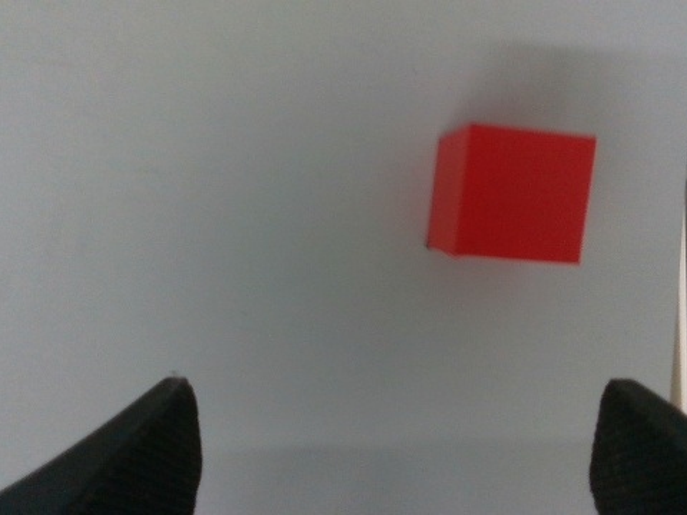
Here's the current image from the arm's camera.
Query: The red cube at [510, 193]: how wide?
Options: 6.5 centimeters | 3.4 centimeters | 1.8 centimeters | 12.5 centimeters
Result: 6.5 centimeters
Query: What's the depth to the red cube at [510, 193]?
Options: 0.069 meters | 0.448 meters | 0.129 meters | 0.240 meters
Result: 0.240 meters
